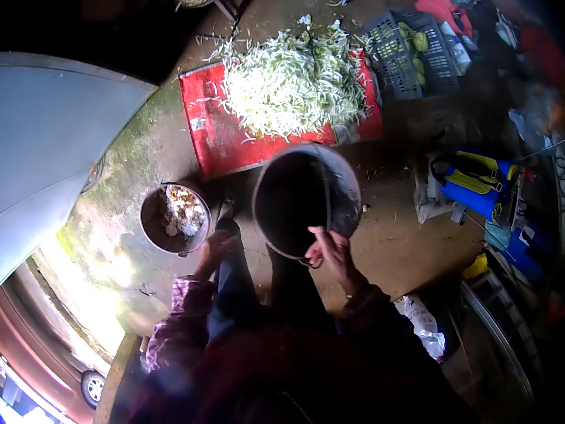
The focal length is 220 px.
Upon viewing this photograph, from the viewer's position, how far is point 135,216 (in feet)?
3.230

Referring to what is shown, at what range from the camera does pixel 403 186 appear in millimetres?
1130

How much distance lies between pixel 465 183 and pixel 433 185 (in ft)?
0.749

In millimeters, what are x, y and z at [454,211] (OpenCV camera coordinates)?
(1164, -16, 1136)

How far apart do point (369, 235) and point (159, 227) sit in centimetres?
113.6

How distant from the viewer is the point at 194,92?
805mm

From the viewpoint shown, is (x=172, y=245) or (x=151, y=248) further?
(x=151, y=248)

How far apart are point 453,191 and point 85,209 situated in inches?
82.44

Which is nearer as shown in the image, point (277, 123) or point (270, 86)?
point (270, 86)

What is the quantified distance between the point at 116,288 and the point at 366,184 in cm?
171.2

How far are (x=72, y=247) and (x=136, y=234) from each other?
598mm

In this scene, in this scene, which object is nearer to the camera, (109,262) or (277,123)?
(277,123)

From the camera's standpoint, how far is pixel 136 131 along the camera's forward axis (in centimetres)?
83.7

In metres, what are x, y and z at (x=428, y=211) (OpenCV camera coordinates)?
(0.929, -0.007, 1.160)

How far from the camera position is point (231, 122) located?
90.0 cm

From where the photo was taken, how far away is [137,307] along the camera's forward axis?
1178 mm

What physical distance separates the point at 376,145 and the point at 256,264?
3.033ft

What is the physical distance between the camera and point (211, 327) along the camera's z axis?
0.483 meters

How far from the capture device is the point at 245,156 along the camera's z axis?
3.117 feet

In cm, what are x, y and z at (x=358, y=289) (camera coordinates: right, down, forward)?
(13.8, 13.8, 35.9)

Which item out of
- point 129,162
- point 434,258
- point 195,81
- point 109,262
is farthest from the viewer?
point 434,258

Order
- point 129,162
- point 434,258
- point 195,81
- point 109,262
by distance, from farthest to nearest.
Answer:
point 434,258 → point 109,262 → point 129,162 → point 195,81

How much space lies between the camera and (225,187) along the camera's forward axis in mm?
998
